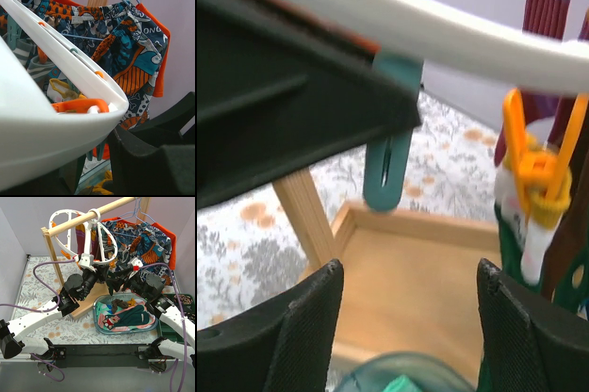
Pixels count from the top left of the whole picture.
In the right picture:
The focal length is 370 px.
Sideways, where's the yellow peg at pixel x=534, y=173 compared to the fingertips? Use mm. -> right 51
Along the gripper's forward direction, how far do the fingertips have left to the yellow peg at pixel x=534, y=173? Use mm. Just the number. -> 31
